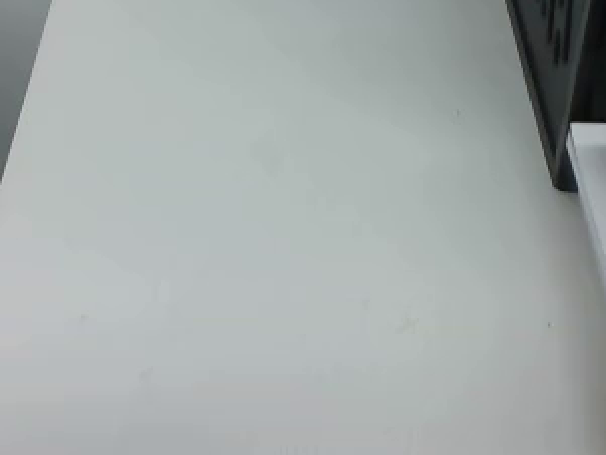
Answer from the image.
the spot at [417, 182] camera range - 0.397m
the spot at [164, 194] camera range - 0.389m
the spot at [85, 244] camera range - 0.371m
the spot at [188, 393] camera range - 0.327m
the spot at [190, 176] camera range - 0.396m
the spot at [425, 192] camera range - 0.393m
